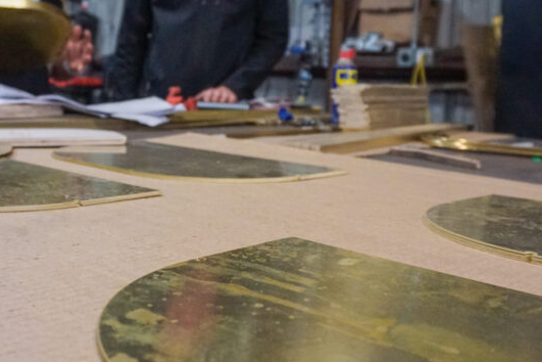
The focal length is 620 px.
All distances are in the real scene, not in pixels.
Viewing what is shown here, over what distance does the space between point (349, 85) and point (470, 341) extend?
4.27ft

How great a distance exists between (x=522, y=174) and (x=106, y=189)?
27.1 inches

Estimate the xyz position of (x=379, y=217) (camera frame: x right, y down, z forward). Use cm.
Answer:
(12, 4, 71)

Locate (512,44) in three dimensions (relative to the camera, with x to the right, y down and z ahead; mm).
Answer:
(1303, -741, 3443)

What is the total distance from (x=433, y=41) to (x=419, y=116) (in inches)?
93.8

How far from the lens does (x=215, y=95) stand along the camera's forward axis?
206cm

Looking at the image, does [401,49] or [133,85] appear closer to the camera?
[133,85]

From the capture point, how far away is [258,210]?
714 mm

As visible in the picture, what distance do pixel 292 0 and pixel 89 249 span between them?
14.7 feet

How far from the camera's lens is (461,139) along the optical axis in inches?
58.5

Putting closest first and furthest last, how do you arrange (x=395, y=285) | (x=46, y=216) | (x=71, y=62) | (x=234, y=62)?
1. (x=395, y=285)
2. (x=46, y=216)
3. (x=71, y=62)
4. (x=234, y=62)

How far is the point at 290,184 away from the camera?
2.94ft

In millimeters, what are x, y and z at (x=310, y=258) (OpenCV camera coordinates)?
(32, 63, 516)

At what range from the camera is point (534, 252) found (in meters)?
0.56

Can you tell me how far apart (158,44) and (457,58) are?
2.07m

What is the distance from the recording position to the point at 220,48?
8.44 feet

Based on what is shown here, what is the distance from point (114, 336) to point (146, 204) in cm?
39

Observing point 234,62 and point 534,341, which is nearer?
point 534,341

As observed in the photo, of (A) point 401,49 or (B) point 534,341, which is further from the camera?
(A) point 401,49

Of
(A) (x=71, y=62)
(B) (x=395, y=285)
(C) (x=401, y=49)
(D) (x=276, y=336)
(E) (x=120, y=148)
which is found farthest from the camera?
(C) (x=401, y=49)

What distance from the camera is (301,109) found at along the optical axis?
6.91 ft

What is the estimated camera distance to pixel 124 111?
1.55 metres

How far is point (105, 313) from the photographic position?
14.9 inches
